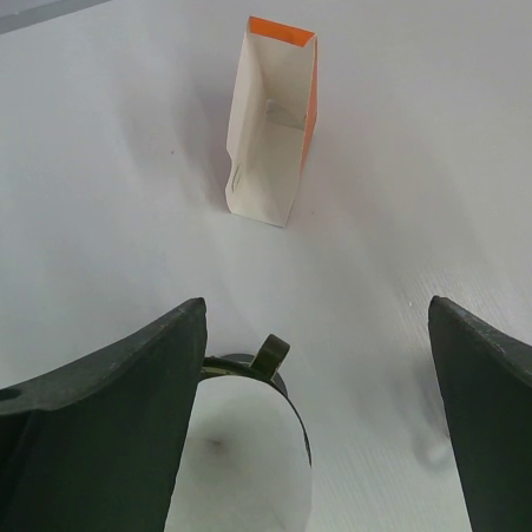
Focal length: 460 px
| L/R of the orange-and-white box at (273,118) w.r.t. gripper | Left |
| approach-axis distance from the fingertips to the orange-and-white box at (273,118) | 31.6 centimetres |
